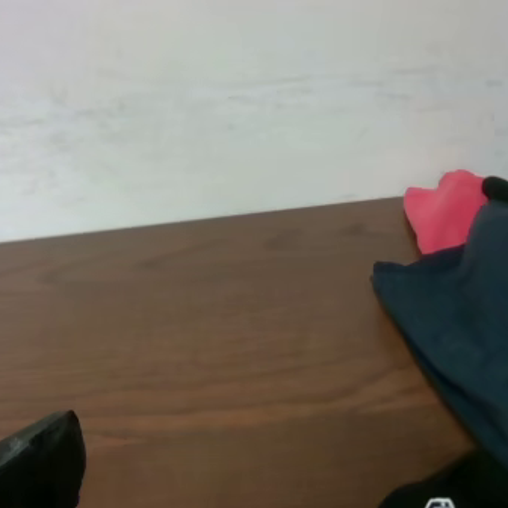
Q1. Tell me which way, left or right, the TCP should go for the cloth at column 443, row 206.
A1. right

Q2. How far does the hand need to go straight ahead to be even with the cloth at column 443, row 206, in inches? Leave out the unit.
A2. 16.0

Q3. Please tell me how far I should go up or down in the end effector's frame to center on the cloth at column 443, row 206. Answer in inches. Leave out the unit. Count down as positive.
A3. 3.0

